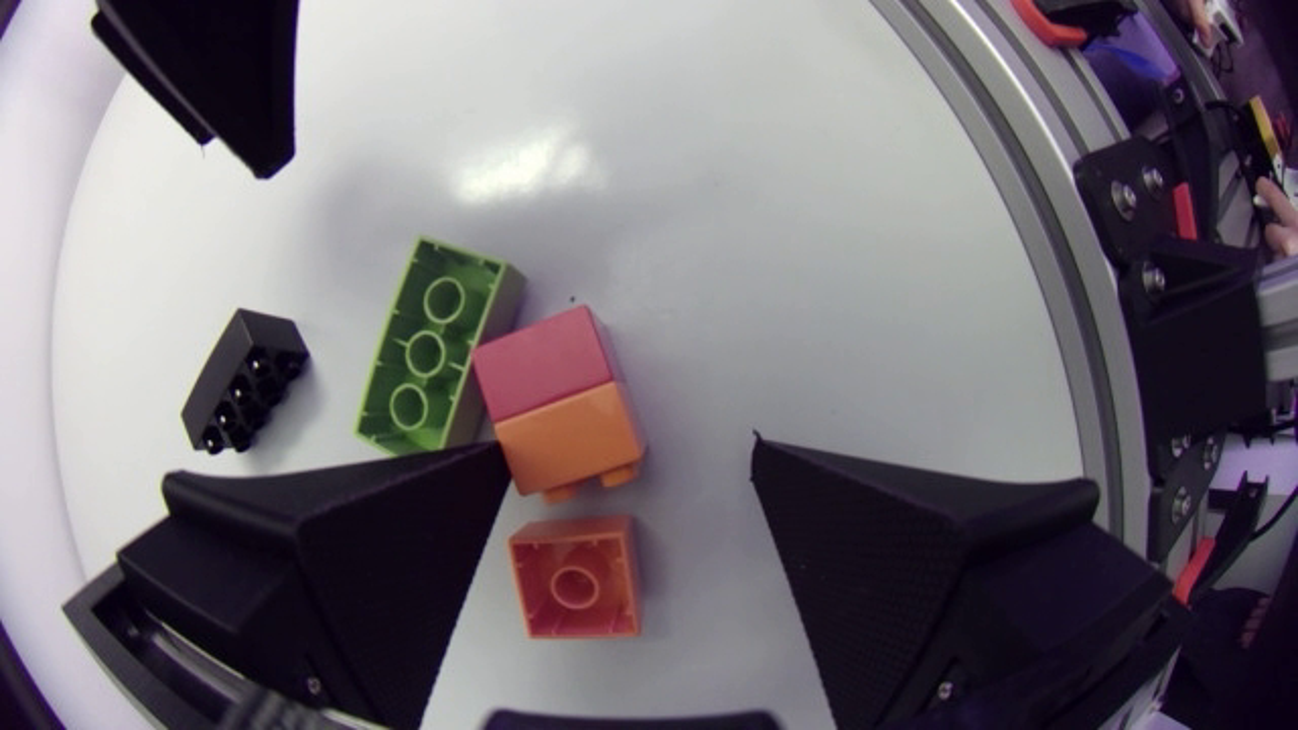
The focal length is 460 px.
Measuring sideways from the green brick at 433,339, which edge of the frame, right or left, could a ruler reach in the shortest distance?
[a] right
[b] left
b
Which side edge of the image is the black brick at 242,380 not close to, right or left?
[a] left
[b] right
b
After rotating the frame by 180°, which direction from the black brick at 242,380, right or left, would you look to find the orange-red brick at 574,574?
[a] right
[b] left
b
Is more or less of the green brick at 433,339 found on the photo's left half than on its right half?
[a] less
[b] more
b
